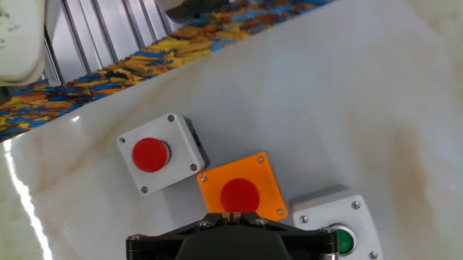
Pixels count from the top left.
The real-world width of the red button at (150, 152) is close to four centimetres.
